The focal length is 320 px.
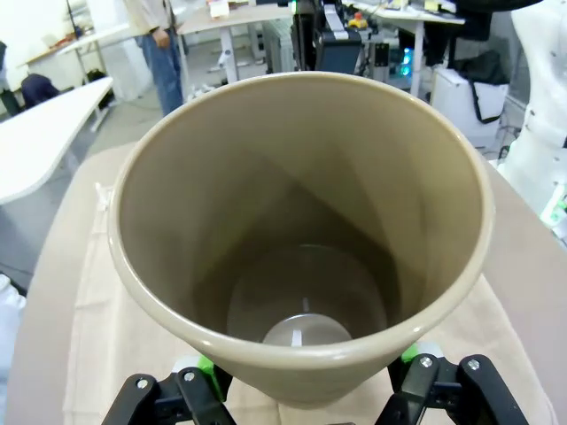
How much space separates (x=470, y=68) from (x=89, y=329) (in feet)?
7.212

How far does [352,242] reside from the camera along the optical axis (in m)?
0.147

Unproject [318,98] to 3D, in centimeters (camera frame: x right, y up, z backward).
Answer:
(1.2, 4.3, -11.0)

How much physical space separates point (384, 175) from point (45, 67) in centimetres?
407.2

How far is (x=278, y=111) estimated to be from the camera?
113mm

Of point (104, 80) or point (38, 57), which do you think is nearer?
point (104, 80)

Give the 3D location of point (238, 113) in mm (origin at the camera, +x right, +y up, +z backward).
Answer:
(-16, 37, -109)

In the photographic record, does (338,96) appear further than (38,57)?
No

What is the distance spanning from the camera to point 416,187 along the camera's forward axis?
104 millimetres

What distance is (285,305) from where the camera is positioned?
0.529ft

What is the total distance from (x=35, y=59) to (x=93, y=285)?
3.910 m

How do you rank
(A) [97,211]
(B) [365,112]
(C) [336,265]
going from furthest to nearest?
(A) [97,211] → (C) [336,265] → (B) [365,112]

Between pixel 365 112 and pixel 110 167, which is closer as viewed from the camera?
pixel 365 112

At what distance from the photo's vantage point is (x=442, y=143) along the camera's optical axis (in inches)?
3.43

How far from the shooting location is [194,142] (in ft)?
0.341

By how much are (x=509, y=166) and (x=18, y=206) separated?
2.758m

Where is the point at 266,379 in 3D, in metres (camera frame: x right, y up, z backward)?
(-0.004, -0.036, -0.066)

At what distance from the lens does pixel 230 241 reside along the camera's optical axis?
0.452 feet

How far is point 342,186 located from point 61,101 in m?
1.047

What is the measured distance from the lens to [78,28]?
8.308ft

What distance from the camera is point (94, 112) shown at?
2.891 m

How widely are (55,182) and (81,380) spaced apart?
2.401m

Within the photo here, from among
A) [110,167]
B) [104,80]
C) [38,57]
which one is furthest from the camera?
[38,57]
